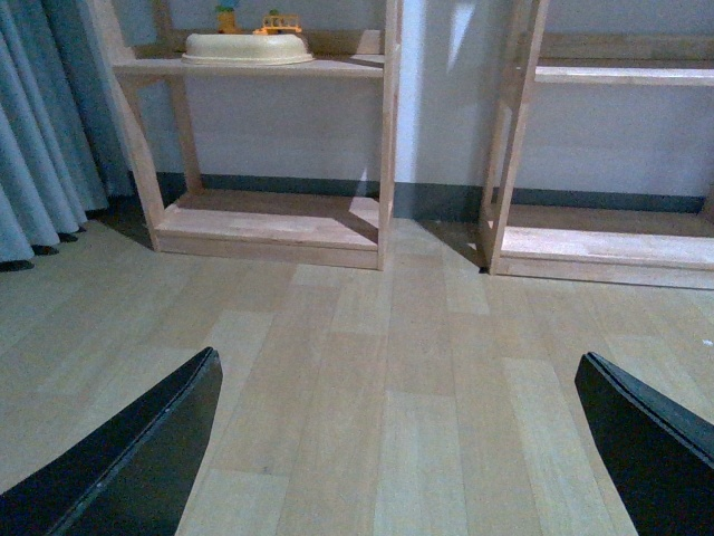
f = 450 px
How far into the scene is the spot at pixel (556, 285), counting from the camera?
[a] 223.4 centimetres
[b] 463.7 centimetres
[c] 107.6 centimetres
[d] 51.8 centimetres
c
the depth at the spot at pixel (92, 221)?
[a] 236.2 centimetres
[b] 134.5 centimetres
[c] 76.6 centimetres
b
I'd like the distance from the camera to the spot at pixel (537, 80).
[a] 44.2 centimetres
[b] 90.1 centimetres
b
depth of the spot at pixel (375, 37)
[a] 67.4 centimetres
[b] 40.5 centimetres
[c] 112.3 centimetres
c
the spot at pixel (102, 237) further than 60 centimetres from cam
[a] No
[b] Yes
b
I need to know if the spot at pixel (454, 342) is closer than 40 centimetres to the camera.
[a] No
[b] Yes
a
